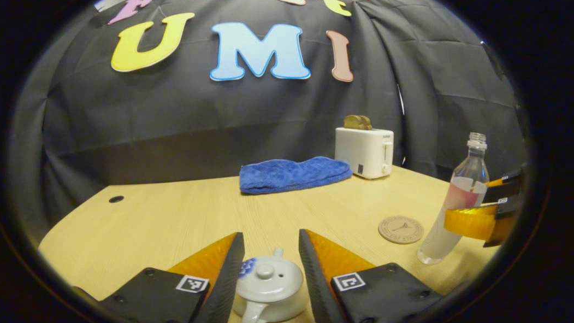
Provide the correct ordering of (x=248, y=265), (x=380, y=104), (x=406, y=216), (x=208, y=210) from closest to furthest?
(x=248, y=265), (x=406, y=216), (x=208, y=210), (x=380, y=104)

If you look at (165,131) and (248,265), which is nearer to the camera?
(248,265)

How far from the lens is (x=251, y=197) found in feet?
1.489

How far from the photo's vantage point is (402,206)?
1.147 feet

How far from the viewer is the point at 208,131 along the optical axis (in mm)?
536

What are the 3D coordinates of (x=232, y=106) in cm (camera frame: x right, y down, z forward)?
(-18.1, -21.4, 54.4)

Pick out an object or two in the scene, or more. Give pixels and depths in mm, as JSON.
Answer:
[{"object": "teapot", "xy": [268, 289], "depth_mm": 99}, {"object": "counter", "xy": [181, 220], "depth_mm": 311}]

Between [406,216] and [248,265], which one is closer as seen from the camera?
[248,265]

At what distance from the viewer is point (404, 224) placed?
27.4cm

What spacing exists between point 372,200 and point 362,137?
0.241 metres

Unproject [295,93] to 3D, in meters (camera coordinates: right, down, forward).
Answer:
(0.039, -0.292, 0.620)

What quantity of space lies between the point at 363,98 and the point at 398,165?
482 mm

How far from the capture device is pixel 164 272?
5.5cm

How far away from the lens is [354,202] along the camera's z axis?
403 millimetres

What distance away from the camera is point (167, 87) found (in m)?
0.440

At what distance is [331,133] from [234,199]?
1.657ft

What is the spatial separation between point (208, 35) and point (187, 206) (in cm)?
67.2

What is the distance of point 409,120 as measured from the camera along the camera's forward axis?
0.773 m
